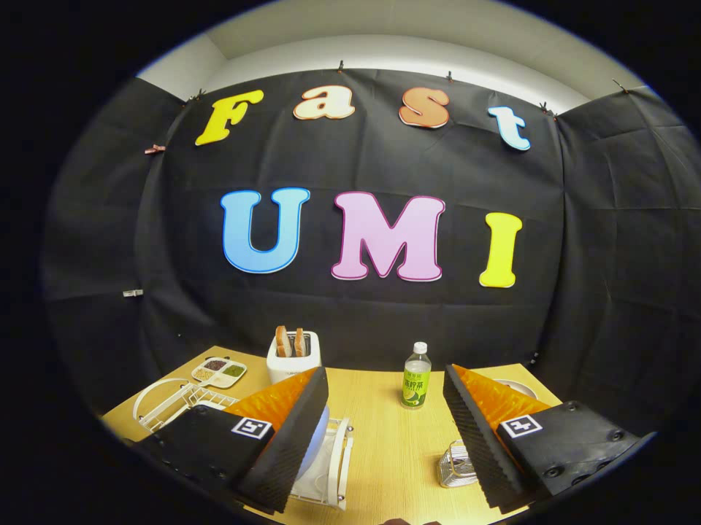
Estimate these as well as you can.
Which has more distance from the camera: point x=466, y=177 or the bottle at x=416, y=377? point x=466, y=177
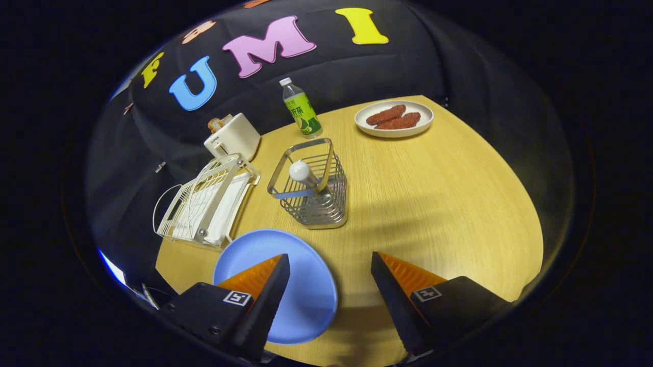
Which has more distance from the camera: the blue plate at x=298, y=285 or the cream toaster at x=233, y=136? the cream toaster
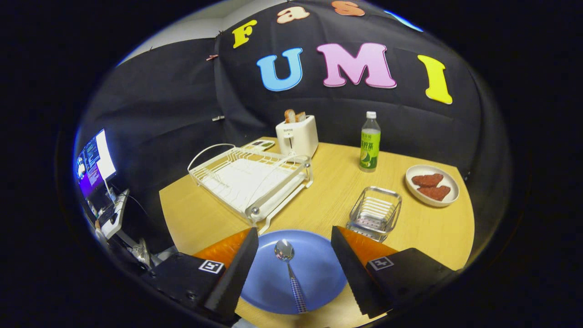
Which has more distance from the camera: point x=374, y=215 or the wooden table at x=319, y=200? the wooden table at x=319, y=200
